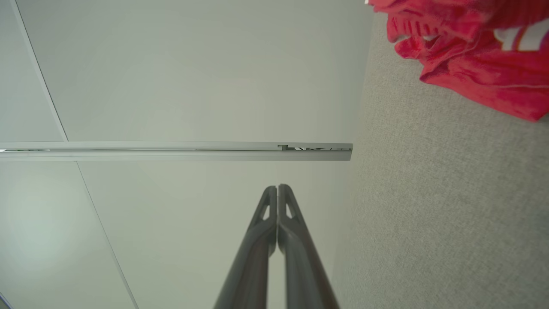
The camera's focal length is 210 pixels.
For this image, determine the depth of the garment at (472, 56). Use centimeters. approx. 13.0 cm
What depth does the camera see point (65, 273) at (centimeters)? approx. 102.2 cm
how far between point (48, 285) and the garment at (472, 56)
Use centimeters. approx. 170.2 cm
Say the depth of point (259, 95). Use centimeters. approx. 67.2 cm
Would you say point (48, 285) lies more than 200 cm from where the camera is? no
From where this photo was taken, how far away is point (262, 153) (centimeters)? approx. 75.4 cm
